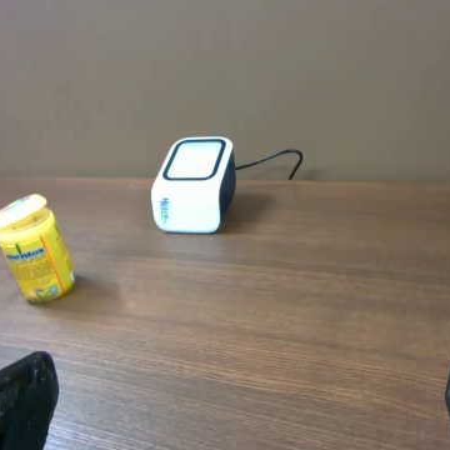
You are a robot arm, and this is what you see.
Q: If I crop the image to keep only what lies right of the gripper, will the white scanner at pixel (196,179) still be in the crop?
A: no
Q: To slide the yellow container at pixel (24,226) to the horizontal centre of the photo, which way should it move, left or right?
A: right
